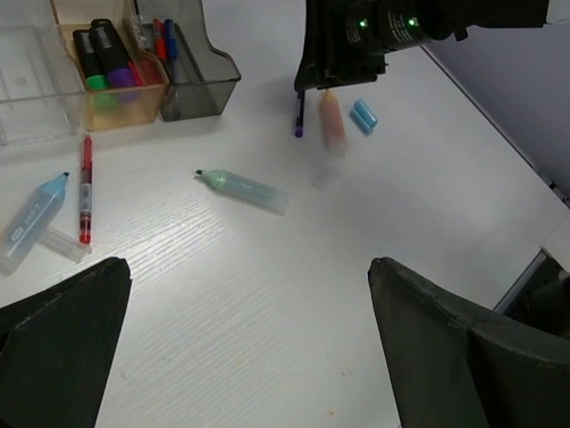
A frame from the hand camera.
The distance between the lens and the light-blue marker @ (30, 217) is 366 mm.
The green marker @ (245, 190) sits 468 mm from the camera.
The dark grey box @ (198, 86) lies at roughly 450 mm from the camera.
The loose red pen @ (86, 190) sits 402 mm from the camera.
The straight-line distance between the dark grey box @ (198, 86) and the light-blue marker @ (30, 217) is 202 mm.
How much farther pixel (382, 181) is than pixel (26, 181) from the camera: 182 mm.
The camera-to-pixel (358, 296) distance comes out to 474 mm.
